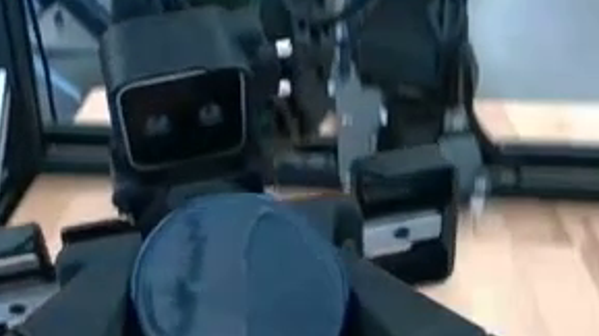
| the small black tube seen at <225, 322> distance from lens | 86 millimeters |
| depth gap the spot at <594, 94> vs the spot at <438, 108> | 2140 millimeters |
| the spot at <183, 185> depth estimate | 243 millimeters |
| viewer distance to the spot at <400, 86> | 582 millimeters |
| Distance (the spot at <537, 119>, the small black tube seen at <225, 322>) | 709 millimeters |
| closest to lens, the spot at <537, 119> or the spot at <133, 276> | the spot at <133, 276> |
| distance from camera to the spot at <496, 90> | 2719 millimeters |
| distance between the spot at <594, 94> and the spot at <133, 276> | 2879 millimeters |
